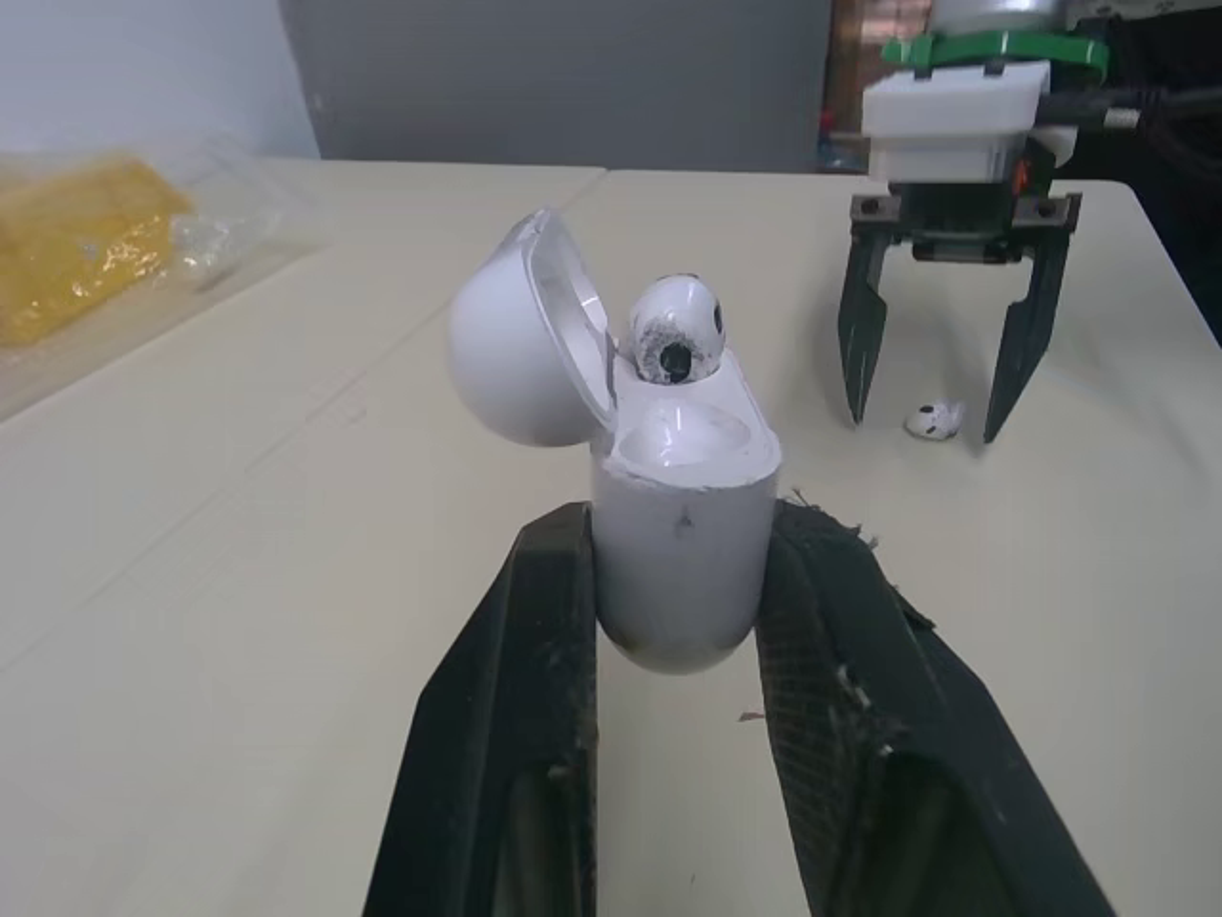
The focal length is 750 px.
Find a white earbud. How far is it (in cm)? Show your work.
Pixel: (676, 333)
Opposite edges: (631, 334), (722, 324)
Size in pixels = sqrt((722 - 631)^2 + (334 - 324)^2) = 92 px
True size ≈ 1.0 cm
Depth = focal length * true size / size in pixels = 750 * 1.0 / 92 = 8.2 cm
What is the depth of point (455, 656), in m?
0.068
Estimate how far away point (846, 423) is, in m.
0.299
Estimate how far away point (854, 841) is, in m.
0.063
